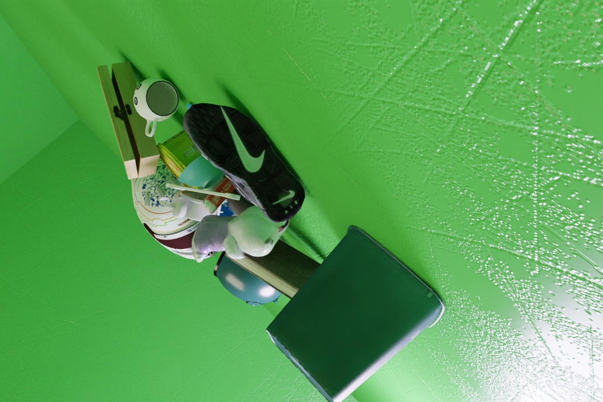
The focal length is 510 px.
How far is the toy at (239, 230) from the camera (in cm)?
108.6
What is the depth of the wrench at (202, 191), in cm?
109.9
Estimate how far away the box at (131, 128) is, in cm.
121.9
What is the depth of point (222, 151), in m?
0.847
